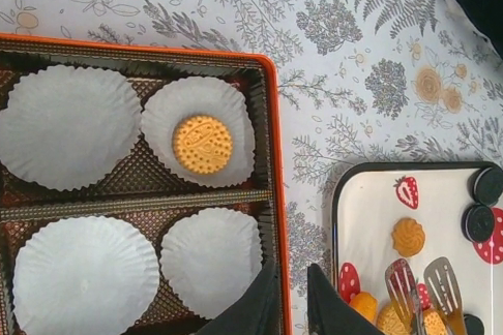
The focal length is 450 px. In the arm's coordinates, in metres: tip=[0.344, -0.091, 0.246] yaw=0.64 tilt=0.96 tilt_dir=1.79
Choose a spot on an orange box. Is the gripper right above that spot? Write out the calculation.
Orange box: at (142, 196)
Spot straight below the gripper: (150, 229)
Error right in the image ≈ -0.007 m
Error up in the image ≈ 0.025 m
Image right, in the arm's axes = (cos(yaw), sin(yaw)) = (cos(0.64), sin(0.64)) = (0.802, 0.597)
Image up, in the arm's axes = (-sin(yaw), cos(yaw)) = (-0.597, 0.802)
Move = error right × image right + error up × image up = -0.007 × (0.802, 0.597) + 0.025 × (-0.597, 0.802) = (-0.021, 0.016) m
Goal = tip + move = (0.344, -0.091) + (-0.021, 0.016) = (0.323, -0.075) m
Distance to move = √((-0.021)² + 0.016²) = 0.026 m
Lined up (within 0.02 m)? 0.026 ≥ 0.02, so no
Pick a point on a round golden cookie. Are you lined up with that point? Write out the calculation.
Round golden cookie: at (203, 140)
Spot straight below the gripper: (150, 229)
Error right in the image ≈ 0.041 m
Error up in the image ≈ 0.072 m
Image right, in the arm's axes = (cos(yaw), sin(yaw)) = (cos(0.64), sin(0.64)) = (0.802, 0.597)
Image up, in the arm's axes = (-sin(yaw), cos(yaw)) = (-0.597, 0.802)
Move = error right × image right + error up × image up = 0.041 × (0.802, 0.597) + 0.072 × (-0.597, 0.802) = (-0.010, 0.082) m
Goal = tip + move = (0.344, -0.091) + (-0.010, 0.082) = (0.334, -0.009) m
Distance to move = √((-0.010)² + 0.082²) = 0.083 m
Lined up (within 0.02 m)? 0.083 ≥ 0.02, so no
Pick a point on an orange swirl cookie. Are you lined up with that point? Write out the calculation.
Orange swirl cookie: at (407, 234)
Spot straight below the gripper: (150, 229)
Error right in the image ≈ 0.266 m
Error up in the image ≈ -0.014 m
Image right, in the arm's axes = (cos(yaw), sin(yaw)) = (cos(0.64), sin(0.64)) = (0.802, 0.597)
Image up, in the arm's axes = (-sin(yaw), cos(yaw)) = (-0.597, 0.802)
Move = error right × image right + error up × image up = 0.266 × (0.802, 0.597) + (-0.014) × (-0.597, 0.802) = (0.222, 0.148) m
Goal = tip + move = (0.344, -0.091) + (0.222, 0.148) = (0.566, 0.057) m
Distance to move = √(0.222² + 0.148²) = 0.267 m
Lined up (within 0.02 m)? 0.267 ≥ 0.02, so no
